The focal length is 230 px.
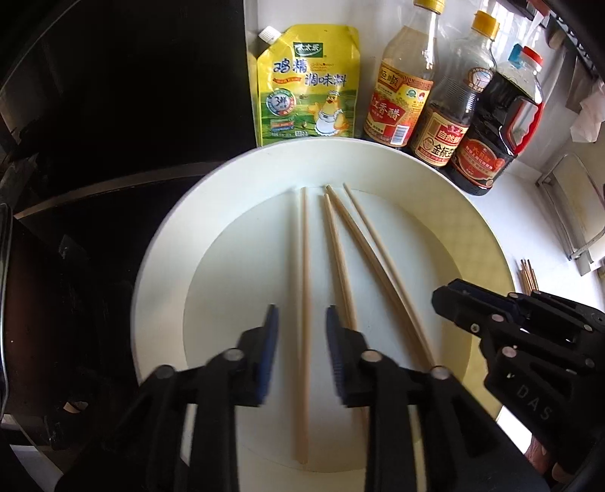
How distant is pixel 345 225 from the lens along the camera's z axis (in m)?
0.211

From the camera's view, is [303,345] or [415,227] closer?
[303,345]

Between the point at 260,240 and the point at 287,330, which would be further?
the point at 260,240

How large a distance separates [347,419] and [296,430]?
0.127 feet

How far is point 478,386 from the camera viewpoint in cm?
12.7

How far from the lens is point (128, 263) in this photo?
0.206 metres

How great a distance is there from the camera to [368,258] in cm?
19.8

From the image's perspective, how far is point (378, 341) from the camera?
0.551 ft

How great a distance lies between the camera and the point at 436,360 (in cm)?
16.1

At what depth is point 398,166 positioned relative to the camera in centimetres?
19.2

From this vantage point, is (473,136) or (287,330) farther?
(473,136)

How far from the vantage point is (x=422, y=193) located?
7.86 inches

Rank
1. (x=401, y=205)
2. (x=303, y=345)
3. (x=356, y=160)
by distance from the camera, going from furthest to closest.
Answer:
(x=401, y=205) → (x=356, y=160) → (x=303, y=345)

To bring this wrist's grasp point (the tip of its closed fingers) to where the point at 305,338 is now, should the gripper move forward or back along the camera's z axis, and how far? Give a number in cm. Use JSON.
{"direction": "forward", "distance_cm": 3.6}

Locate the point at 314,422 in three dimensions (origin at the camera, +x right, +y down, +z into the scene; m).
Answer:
(0.009, 0.125, 0.139)

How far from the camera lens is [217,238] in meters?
0.200

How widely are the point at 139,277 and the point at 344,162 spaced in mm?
195

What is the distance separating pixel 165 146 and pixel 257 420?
0.997 feet

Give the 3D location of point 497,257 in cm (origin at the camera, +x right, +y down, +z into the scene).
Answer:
(17.2, 0.4, 15.0)

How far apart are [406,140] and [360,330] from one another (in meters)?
0.238

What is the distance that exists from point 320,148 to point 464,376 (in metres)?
0.248

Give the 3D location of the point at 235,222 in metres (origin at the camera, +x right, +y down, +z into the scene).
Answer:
(-0.062, -0.029, 0.207)

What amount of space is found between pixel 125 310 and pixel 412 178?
1.028 feet

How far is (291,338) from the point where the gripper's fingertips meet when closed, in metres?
0.047

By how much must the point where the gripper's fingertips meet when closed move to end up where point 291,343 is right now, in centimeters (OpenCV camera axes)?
(-0.8, 3.3, 3.4)

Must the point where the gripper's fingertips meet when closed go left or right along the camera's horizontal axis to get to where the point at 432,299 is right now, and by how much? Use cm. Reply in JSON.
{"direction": "right", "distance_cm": 8.2}

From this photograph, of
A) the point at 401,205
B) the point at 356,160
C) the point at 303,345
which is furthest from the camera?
the point at 401,205
